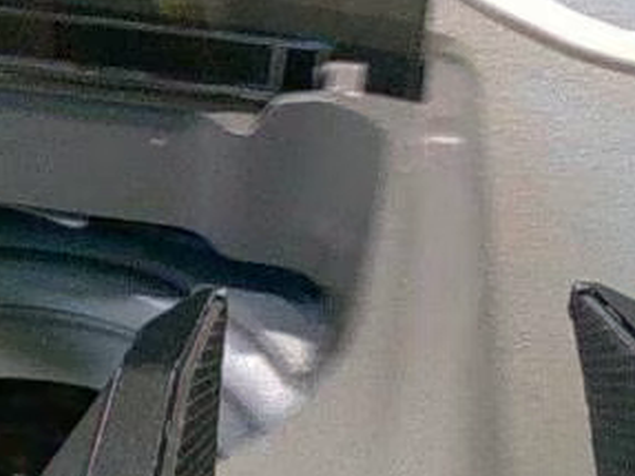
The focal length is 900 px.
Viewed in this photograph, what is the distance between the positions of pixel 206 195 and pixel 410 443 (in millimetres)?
252

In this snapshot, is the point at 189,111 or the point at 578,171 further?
the point at 578,171

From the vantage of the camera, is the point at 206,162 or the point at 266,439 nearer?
the point at 266,439

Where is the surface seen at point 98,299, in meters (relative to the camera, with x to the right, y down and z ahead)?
(-0.133, 0.037, 0.538)

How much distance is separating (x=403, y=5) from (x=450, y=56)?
44 millimetres

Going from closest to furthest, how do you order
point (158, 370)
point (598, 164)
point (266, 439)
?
point (158, 370) → point (266, 439) → point (598, 164)

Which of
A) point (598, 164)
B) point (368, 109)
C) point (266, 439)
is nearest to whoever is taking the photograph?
point (266, 439)

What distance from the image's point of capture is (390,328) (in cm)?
24.9

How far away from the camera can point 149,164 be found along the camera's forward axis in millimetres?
441

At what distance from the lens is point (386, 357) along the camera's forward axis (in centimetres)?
23.7

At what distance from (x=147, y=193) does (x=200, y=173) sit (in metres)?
0.034

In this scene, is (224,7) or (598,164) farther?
(598,164)

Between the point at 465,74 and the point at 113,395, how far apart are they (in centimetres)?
37.5

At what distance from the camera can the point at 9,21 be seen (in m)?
0.430

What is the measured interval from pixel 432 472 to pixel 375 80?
0.253 metres

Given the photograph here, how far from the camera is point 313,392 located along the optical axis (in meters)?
0.228

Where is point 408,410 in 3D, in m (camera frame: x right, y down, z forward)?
(0.021, 0.041, 0.216)

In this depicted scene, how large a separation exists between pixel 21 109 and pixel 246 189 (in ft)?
0.398

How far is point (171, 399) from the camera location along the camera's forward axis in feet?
0.280

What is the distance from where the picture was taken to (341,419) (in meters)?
0.217

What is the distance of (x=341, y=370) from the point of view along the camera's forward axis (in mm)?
234

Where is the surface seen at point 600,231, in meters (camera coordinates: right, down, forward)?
(0.189, -0.005, 0.604)

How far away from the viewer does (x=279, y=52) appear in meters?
0.414
